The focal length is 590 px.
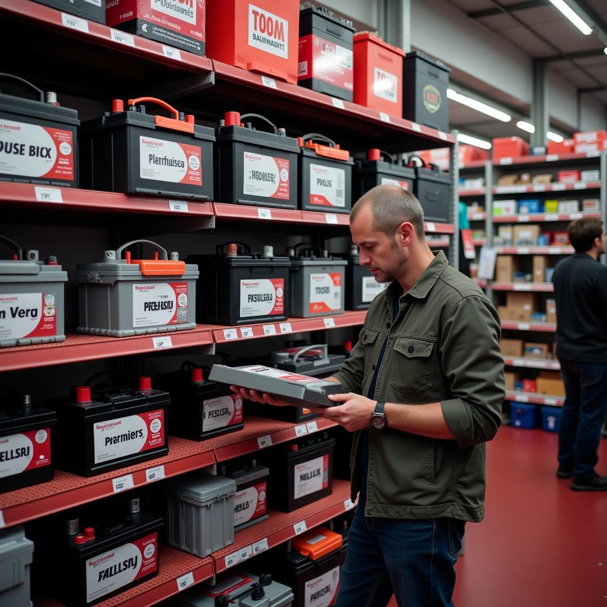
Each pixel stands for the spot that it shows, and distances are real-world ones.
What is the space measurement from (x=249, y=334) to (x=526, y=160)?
5.21 m

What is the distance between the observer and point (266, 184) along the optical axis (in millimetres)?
2645

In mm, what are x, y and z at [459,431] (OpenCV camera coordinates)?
(438, 360, 1668)

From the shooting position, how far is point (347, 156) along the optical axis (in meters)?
3.12

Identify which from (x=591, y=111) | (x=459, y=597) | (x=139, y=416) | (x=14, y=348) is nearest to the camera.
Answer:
(x=14, y=348)

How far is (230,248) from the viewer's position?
8.55ft

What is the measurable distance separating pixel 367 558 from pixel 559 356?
3342 millimetres

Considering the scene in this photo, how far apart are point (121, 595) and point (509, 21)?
8.76 m

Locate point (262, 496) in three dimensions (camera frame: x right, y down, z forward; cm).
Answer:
(-19, 91, 280)

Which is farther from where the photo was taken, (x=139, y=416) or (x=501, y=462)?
(x=501, y=462)

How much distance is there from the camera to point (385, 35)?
4.75 metres

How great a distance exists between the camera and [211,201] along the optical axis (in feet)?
7.95

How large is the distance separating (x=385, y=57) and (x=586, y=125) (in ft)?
38.4

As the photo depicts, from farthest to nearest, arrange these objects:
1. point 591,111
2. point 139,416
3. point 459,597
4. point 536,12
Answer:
point 591,111, point 536,12, point 459,597, point 139,416

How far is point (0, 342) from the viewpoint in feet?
5.95

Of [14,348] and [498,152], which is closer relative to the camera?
[14,348]

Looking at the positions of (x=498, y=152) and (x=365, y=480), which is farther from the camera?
(x=498, y=152)

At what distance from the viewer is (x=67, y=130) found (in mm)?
1938

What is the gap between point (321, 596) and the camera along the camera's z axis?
296cm

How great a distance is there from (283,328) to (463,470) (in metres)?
1.19

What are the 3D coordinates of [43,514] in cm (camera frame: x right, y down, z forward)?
(-82, 67, 188)

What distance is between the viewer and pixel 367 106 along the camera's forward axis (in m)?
3.23

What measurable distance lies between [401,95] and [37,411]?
264cm
